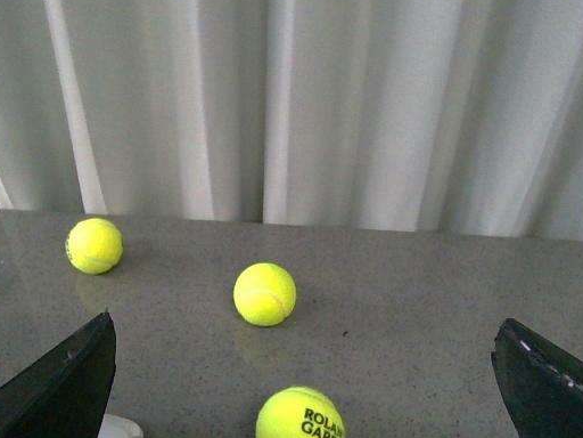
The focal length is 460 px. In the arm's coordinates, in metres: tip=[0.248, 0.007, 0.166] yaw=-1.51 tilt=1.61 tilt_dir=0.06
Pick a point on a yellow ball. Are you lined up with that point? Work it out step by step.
Yellow ball: at (298, 432)
Spot straight below the gripper: below the picture
Gap right in the picture ≈ 0.016 m
Gap up in the picture ≈ 0.139 m
Picture right, in the arm's axes = (cos(yaw), sin(yaw)) = (cos(-1.51), sin(-1.51)) = (0.061, -0.998)
Picture up, in the arm's axes = (-sin(yaw), cos(yaw)) = (0.998, 0.061)
Move = gap right · picture right + gap up · picture up = 0.016 · (0.061, -0.998) + 0.139 · (0.998, 0.061) = (0.140, -0.007) m
New position = tip + move = (0.248, 0.007) + (0.140, -0.007) = (0.388, 0.000) m
Distance to move = √(0.140² + (-0.007)²) = 0.140 m
Lined up (within 0.02 m)? 0.140 ≥ 0.02, so no
